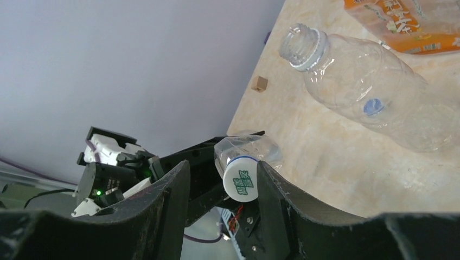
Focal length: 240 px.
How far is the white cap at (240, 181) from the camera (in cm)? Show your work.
Physical span ≈ 3.2 cm
Edges: (240, 156), (240, 201)
Span in pixels = 201 - 156 = 45 px
Depth = focal length * physical span / span in pixels = 240 * 3.2 / 45 = 17.1 cm
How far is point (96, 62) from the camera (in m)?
0.648
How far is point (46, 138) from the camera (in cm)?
66.5
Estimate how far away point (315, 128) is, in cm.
41.6
